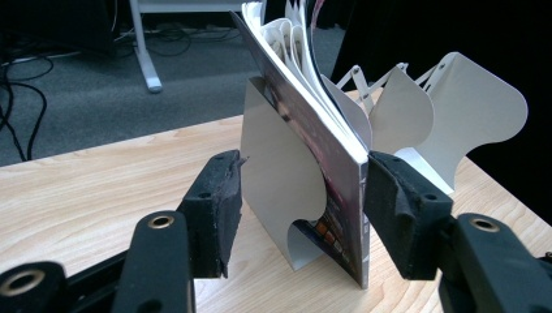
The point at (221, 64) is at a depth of 177.5 cm.
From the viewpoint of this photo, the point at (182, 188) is 37.4 cm away.
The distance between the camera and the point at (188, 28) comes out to 201.7 cm.
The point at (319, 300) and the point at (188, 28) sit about 213.2 cm from each other.
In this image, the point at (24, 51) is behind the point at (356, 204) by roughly 135.4 cm.
